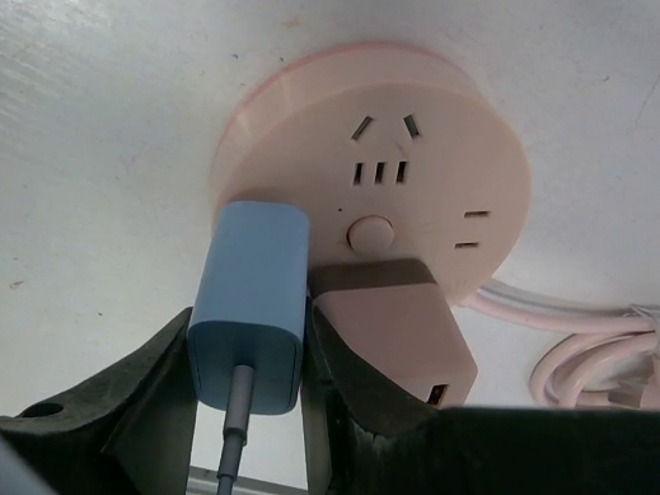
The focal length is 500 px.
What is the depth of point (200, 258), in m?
0.191
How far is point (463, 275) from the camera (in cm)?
16.4
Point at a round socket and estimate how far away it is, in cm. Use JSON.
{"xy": [377, 130], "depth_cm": 12.8}
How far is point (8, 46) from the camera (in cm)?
13.6
